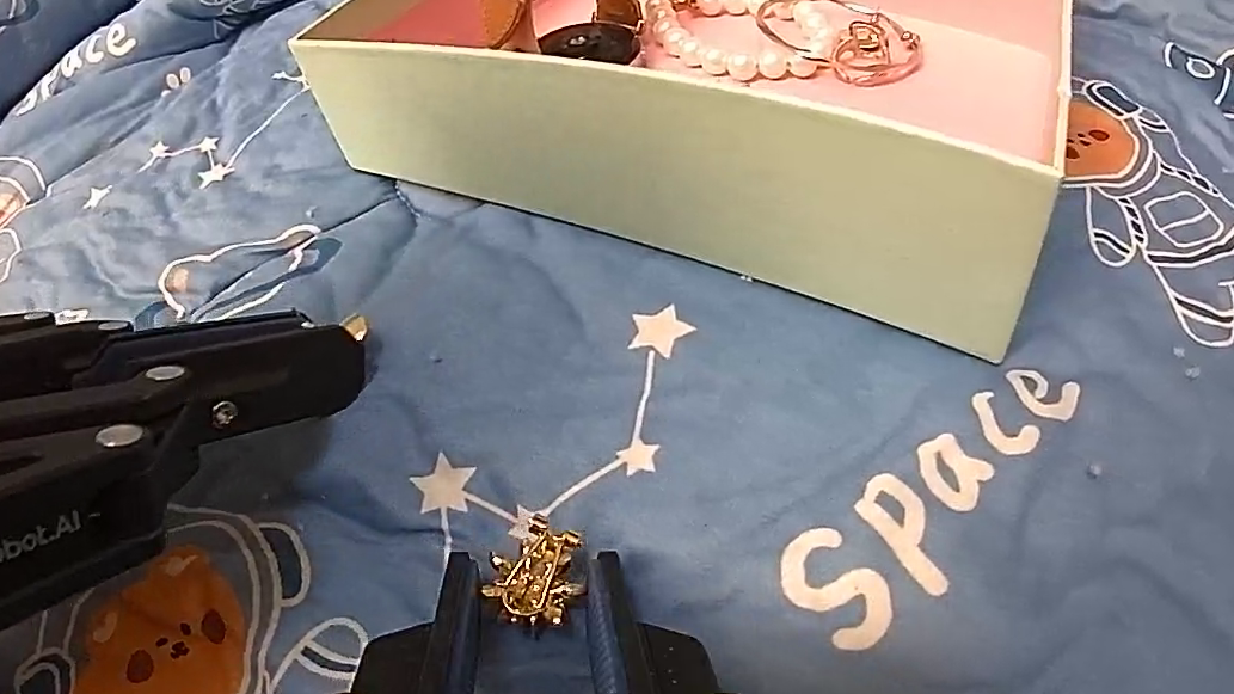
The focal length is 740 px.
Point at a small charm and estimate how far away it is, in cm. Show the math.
Position in the image: (533, 591)
Edge pixels: (515, 624), (558, 532)
Size in pixels = sqrt((558 - 515)^2 + (624 - 532)^2) = 102 px
True size ≈ 1.8 cm
Distance = focal length * true size / size in pixels = 740 * 1.8 / 102 = 13.1 cm
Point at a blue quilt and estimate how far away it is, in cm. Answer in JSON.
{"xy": [865, 505], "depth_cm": 12.0}
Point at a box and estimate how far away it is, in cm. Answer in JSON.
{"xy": [904, 203], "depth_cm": 11.6}
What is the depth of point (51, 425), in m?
0.092
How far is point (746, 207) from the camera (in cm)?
14.0
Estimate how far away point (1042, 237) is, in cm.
10.1
